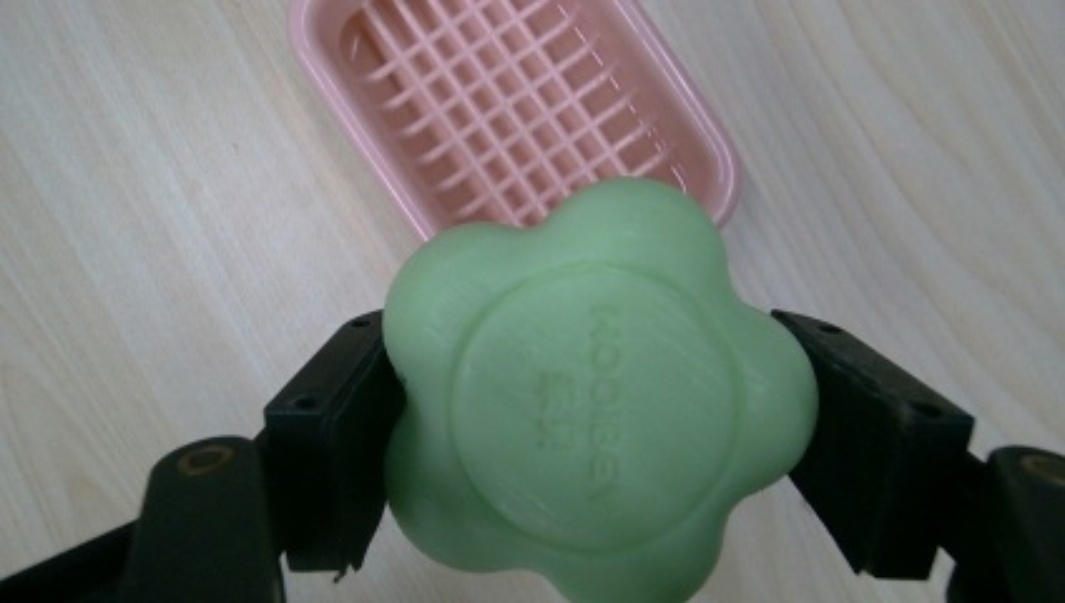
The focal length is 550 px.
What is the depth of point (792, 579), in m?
0.178
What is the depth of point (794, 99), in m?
0.178
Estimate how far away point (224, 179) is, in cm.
18.1
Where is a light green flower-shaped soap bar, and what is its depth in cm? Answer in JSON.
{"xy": [611, 393], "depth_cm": 6.7}
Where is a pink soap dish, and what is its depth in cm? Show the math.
Location: (503, 101)
Opposite edges: (340, 119), (714, 119)
Size in pixels = 714 - 340 = 374 px
Actual size ~ 10.2 cm
Depth = focal length * actual size / size in pixels = 550 * 10.2 / 374 = 15.0 cm
